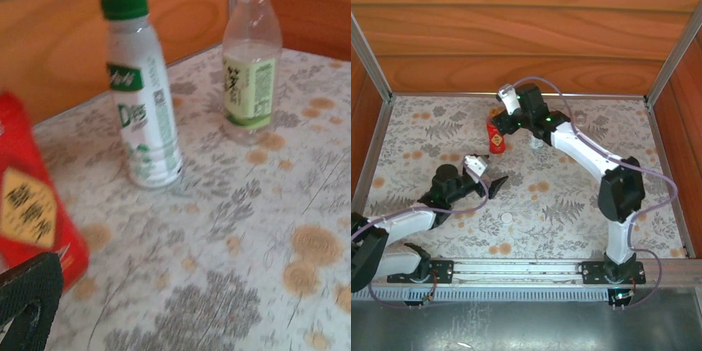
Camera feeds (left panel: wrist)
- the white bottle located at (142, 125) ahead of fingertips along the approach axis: 21.3 cm
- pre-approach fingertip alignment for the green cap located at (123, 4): left 6.7 cm, up 7.8 cm
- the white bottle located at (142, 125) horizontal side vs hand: left
